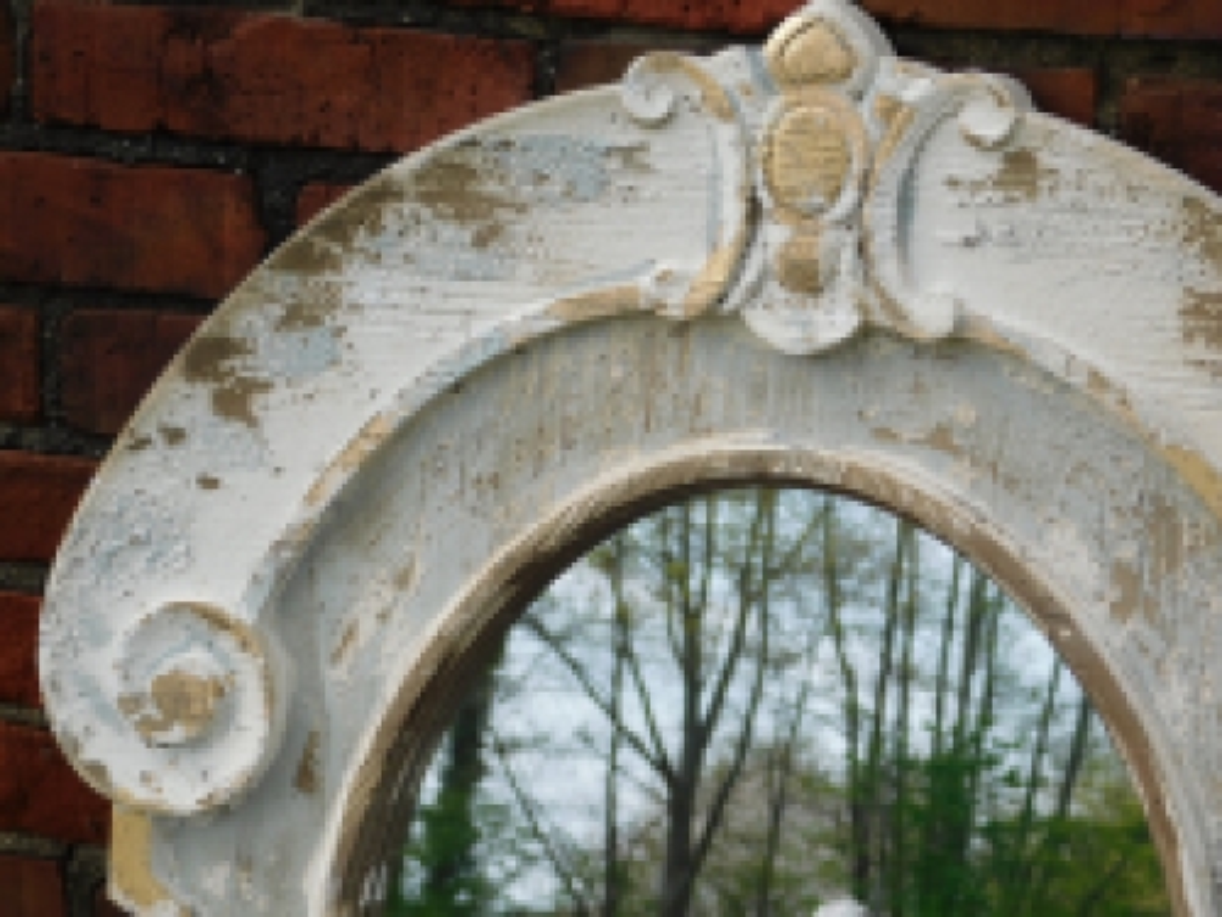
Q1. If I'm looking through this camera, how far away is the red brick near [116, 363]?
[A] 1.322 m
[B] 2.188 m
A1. [A]

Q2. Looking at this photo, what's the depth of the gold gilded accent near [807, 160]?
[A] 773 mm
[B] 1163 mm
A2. [B]

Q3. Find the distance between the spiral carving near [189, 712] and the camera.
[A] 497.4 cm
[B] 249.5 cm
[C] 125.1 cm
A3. [C]

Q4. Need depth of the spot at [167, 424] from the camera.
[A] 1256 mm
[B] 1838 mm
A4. [A]

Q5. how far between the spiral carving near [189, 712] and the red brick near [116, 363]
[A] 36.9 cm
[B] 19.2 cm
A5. [B]

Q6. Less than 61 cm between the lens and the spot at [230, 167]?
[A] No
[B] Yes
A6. [A]

